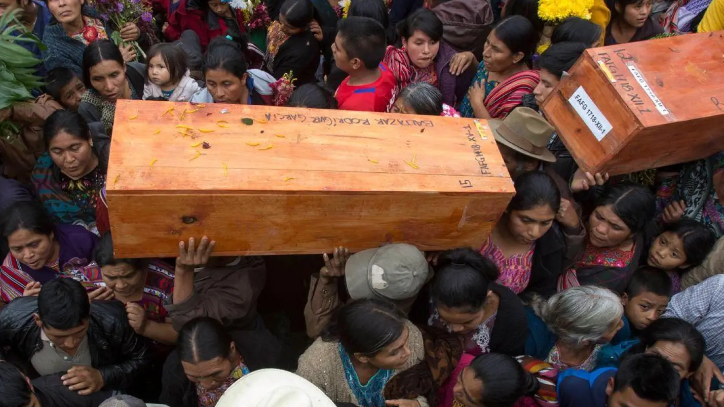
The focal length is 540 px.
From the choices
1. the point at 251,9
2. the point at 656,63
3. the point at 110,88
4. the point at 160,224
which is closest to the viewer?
the point at 160,224

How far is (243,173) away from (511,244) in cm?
162

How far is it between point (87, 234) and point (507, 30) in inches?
119

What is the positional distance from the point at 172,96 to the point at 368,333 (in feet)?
8.94

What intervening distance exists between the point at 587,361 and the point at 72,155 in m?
3.18

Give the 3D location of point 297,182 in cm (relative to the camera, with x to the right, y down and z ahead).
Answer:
(-29, -9, 239)

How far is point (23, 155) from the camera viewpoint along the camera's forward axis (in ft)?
12.4

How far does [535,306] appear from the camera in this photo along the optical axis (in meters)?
3.24

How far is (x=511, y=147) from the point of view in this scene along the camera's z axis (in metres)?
3.16

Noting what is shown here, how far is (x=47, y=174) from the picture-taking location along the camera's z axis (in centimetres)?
347

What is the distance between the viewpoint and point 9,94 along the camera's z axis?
10.4 feet

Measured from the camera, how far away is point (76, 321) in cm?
263

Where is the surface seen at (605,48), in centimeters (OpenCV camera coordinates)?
(140, -89, 306)

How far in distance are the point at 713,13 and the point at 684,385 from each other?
317 cm

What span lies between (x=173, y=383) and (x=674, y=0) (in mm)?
5580

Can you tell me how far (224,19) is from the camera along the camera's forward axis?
217 inches

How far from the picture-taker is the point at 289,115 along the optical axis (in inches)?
109

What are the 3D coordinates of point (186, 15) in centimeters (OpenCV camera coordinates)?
(-180, -192, 555)

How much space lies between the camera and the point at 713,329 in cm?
296

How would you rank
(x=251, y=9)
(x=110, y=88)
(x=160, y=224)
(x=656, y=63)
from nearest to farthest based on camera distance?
(x=160, y=224) → (x=656, y=63) → (x=110, y=88) → (x=251, y=9)

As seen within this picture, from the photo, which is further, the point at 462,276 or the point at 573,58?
the point at 573,58

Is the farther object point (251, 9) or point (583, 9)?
point (251, 9)
